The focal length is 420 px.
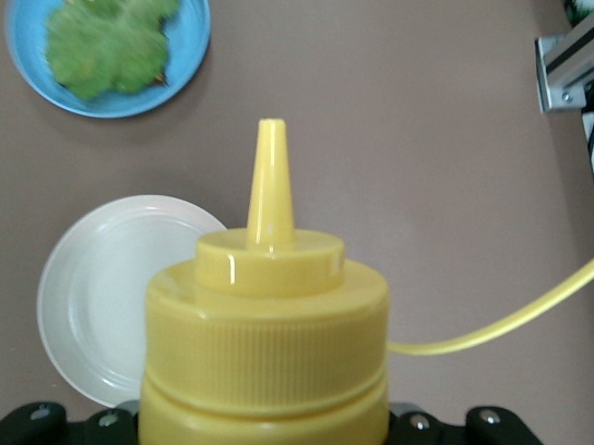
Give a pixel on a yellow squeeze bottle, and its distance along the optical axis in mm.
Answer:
[265, 320], 74 mm

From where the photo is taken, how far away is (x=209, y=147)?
43.7 cm

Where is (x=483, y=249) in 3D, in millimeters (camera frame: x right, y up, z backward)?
(191, -27, -428)

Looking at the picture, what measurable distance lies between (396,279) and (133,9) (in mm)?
372

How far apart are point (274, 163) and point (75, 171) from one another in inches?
15.87

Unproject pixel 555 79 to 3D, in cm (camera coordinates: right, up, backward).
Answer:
(26.4, 14.7, -42.2)

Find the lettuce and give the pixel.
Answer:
[108,40]

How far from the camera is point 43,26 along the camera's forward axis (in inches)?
17.09

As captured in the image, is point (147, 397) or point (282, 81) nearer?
point (147, 397)

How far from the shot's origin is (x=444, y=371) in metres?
0.414

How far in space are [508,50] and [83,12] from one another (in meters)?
0.444

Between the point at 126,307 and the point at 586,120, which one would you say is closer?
the point at 126,307

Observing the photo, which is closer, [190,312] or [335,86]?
[190,312]

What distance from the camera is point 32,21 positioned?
0.433m

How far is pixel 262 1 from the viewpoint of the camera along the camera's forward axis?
457 mm

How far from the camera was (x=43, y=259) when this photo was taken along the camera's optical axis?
0.423 meters

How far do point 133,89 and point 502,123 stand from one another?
38.4 centimetres

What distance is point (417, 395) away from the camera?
1.347 feet

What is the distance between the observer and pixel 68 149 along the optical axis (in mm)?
436
